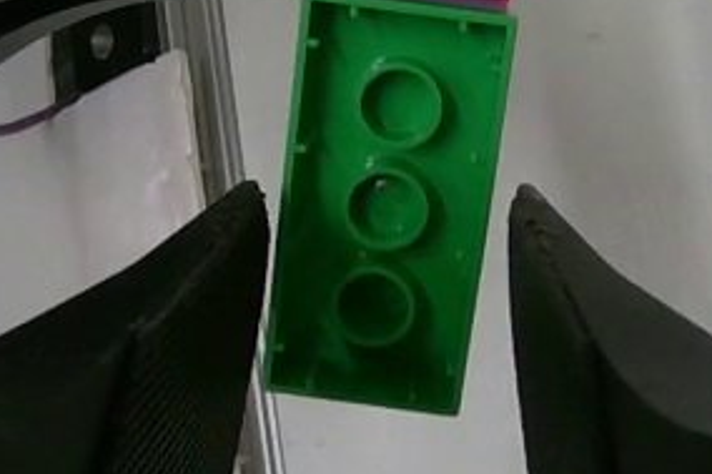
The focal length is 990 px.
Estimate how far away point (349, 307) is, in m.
0.149
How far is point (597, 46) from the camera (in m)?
0.375
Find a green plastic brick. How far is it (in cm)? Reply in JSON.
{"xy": [402, 89], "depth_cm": 14.6}
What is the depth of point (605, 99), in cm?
37.1
